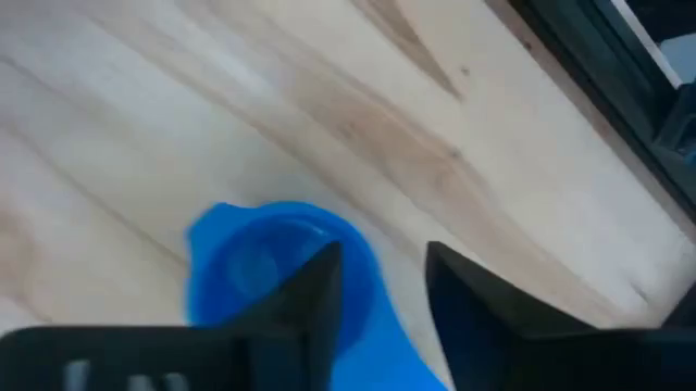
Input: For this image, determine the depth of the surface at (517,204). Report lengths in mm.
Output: 164 millimeters
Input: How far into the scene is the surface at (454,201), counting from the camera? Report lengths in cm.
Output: 15.6 centimeters
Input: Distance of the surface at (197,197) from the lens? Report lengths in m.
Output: 0.133 meters
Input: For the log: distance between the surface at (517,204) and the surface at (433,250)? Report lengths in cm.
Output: 8.3 centimeters
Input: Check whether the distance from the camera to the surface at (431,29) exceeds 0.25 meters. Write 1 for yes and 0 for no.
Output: 0
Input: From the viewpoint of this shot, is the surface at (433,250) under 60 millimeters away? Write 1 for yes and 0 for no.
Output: 0
